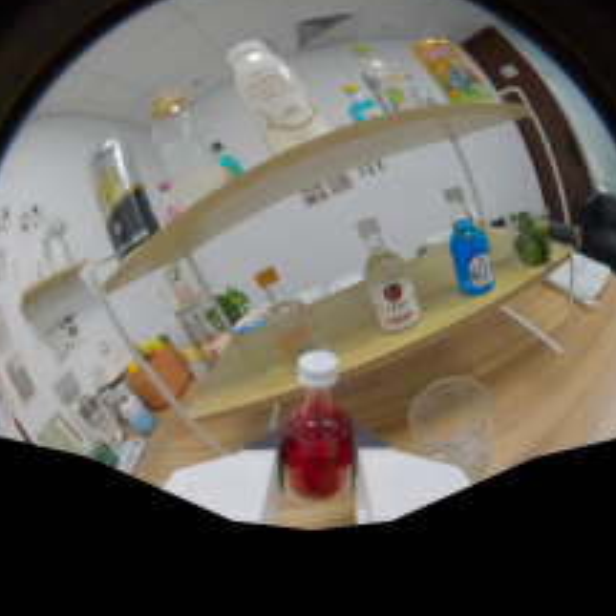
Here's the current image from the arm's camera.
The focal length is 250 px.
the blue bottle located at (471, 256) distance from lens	17.9 cm
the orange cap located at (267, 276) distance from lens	19.8 cm
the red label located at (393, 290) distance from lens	19.1 cm
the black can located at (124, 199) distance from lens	16.8 cm
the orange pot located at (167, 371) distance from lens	64.9 cm
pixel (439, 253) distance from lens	32.4 cm
